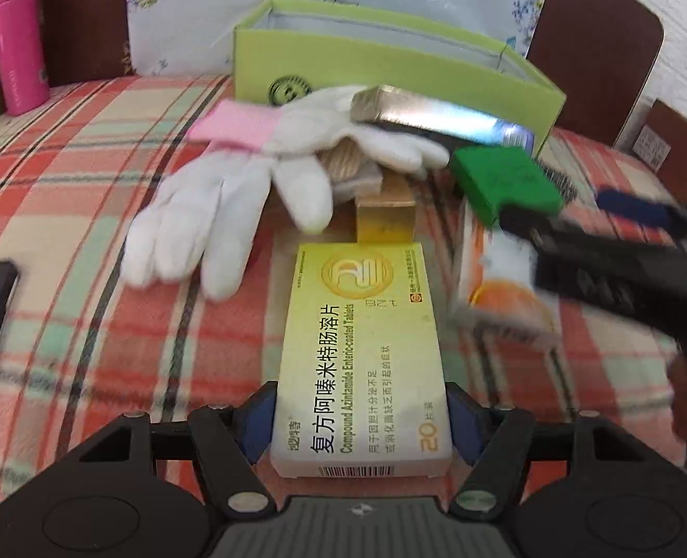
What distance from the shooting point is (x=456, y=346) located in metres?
0.19

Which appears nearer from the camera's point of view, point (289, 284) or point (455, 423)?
point (455, 423)

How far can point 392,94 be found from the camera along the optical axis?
216 mm

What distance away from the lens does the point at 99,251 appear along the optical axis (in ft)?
0.65

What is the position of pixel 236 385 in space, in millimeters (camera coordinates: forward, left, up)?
(162, 48, -46)

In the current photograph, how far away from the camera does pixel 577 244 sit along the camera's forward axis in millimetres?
132

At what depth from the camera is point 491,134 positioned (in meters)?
0.25

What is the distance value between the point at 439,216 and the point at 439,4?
0.906 ft

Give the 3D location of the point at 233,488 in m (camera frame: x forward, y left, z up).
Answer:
(0.063, 0.021, -0.039)

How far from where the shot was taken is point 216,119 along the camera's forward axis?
224 mm

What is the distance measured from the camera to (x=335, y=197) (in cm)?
20.9

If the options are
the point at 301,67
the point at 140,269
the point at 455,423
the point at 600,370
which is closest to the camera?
the point at 455,423

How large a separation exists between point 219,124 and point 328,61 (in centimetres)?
9.7

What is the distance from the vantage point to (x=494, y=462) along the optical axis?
0.07 meters

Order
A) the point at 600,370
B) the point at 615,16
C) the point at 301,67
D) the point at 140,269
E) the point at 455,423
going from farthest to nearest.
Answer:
1. the point at 615,16
2. the point at 301,67
3. the point at 600,370
4. the point at 140,269
5. the point at 455,423

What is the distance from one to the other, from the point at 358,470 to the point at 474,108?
28.1cm

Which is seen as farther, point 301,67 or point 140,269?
point 301,67

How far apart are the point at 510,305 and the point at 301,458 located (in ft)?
0.44

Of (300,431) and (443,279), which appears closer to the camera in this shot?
(300,431)

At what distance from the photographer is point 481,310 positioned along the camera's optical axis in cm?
18.7

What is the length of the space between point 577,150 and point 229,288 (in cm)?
43.5

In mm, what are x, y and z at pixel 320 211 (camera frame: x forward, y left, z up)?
(189, 12, 33)

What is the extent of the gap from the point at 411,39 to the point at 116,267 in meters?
0.37
